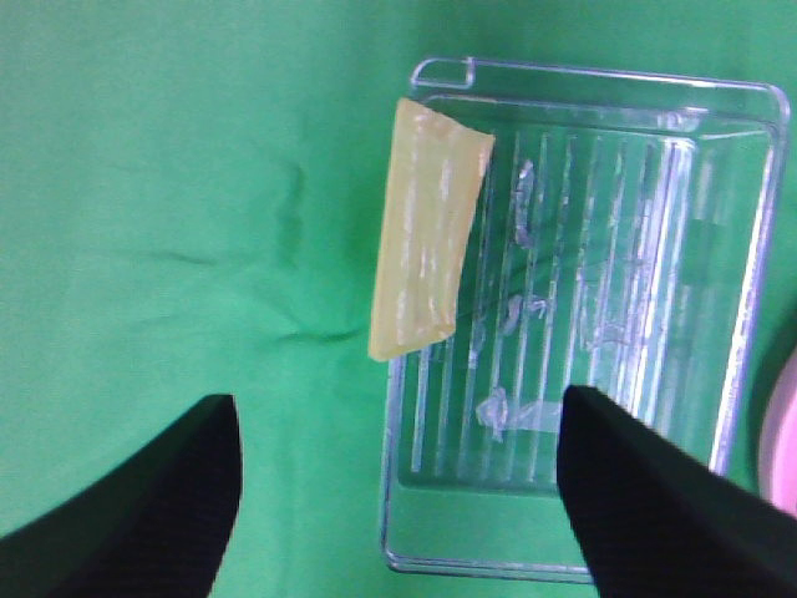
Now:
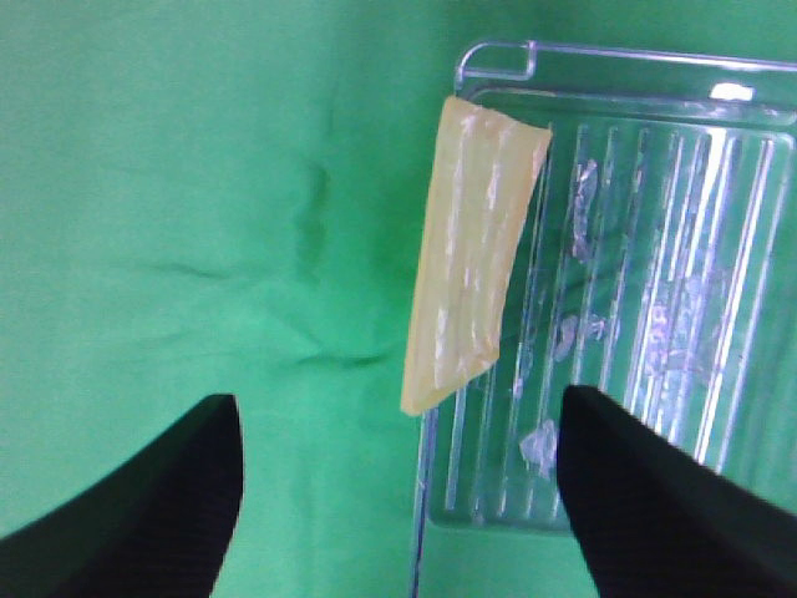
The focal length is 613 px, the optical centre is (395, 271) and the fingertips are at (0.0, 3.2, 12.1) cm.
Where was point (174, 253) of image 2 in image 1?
[168, 243]
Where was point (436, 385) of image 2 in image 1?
[399, 342]
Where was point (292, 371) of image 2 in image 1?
[274, 348]
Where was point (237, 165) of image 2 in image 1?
[225, 164]
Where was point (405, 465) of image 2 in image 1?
[374, 431]
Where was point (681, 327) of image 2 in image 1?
[610, 304]
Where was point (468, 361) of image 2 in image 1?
[428, 330]
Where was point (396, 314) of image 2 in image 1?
[366, 296]
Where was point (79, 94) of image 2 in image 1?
[82, 100]
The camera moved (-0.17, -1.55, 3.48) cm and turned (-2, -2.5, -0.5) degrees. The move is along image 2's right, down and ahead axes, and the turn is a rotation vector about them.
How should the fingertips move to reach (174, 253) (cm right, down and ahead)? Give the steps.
In image 1: (168, 243)
Lens distortion: small
Without the rotation = (168, 243) rotated by (2, 2.5, 0.5) degrees = (198, 220)
Parallax in y = 220 − 253 = -33 px
Pixels from centre = 220 − 271 = -51 px
Depth = (focal length × move down − pixels from centre × move ahead) ÷ parallax = (613 × (-1.55) − (-51) × 3.48) ÷ (-33) = (-950.15 − (-177.48)) ÷ (-33) = -772.67 ÷ (-33) = 23.4 cm
Right of the camera = (x − centre x) × depth ÷ focal length = (174 − 395) × 23.4 ÷ 613 = -8.4 cm
Down from the camera = (y − centre y) × depth ÷ focal length = (253 − 271) × 23.4 ÷ 613 = -0.7 cm
From the fingertips = (right, down, depth) − fingertips = (-8.4, -0.7, 23.4) − (0.0, 3.2, 12.1) = (-8.4, -3.9, 11.3) cm
Between the fingers? no
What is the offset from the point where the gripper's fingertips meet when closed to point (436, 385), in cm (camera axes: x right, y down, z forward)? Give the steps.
In image 1: (399, 342)
Lens distortion: small
Without the rotation = (399, 342) rotated by (2, 2.5, 0.5) degrees = (425, 321)
Parallax in y = 321 − 385 = -64 px
Pixels from centre = 321 − 271 = 50 px
Depth = (focal length × move down − pixels from centre × move ahead) ÷ parallax = (613 × (-1.55) − 50 × 3.48) ÷ (-64) = (-950.15 − 174) ÷ (-64) = -1124.15 ÷ (-64) = 17.6 cm
Right of the camera = (x − centre x) × depth ÷ focal length = (436 − 395) × 17.6 ÷ 613 = 1.2 cm
Down from the camera = (y − centre y) × depth ÷ focal length = (385 − 271) × 17.6 ÷ 613 = 3.3 cm
From the fingertips = (right, down, depth) − fingertips = (1.2, 3.3, 17.6) − (0.0, 3.2, 12.1) = (1.2, 0.1, 5.5) cm
Between the fingers? no
